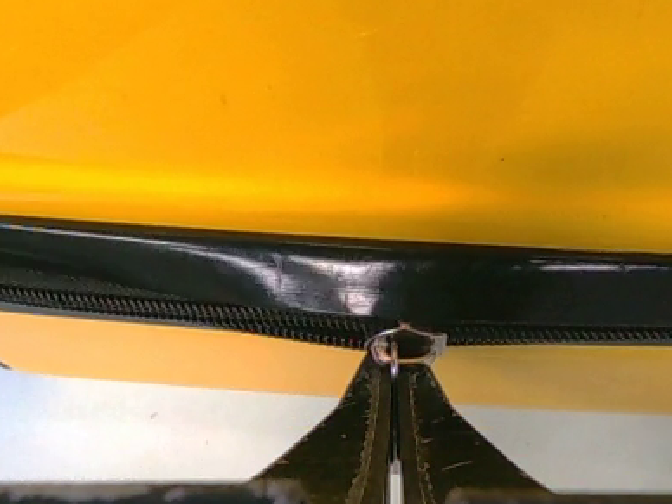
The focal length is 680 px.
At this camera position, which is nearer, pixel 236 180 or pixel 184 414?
pixel 236 180

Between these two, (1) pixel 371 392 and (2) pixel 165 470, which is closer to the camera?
(1) pixel 371 392

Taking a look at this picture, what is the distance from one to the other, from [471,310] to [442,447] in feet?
0.143

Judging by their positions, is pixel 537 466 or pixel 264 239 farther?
pixel 537 466

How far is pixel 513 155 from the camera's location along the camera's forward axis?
11.9 cm

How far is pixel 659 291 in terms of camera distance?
121 millimetres

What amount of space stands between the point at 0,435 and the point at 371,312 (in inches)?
7.62

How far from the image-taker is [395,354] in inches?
5.34

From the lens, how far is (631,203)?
0.392ft

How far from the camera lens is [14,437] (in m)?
0.261

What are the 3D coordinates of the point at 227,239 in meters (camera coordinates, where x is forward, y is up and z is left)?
(0.133, 0.002, 0.020)

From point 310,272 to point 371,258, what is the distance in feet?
0.040

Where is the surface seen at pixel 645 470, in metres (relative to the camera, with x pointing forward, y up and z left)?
(0.224, -0.076, -0.108)

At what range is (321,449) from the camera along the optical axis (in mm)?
91

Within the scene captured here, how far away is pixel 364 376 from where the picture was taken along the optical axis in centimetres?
12.4

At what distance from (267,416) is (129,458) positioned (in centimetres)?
5.2

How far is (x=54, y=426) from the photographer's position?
0.261m

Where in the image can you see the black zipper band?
[619,297]
